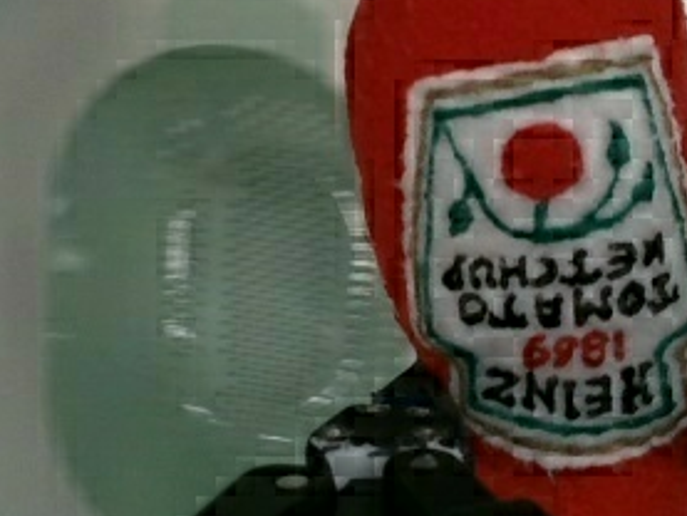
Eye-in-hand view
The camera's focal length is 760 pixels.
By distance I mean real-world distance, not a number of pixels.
Distance from the point at column 586, row 303 to the point at column 462, row 33? A rough figure will do.
5 cm
Distance from the point at column 651, row 341 to the point at column 596, row 336? A rough figure will do.
1 cm
Distance from the point at column 487, row 346 to the point at column 435, row 254? A rough figure will do.
2 cm
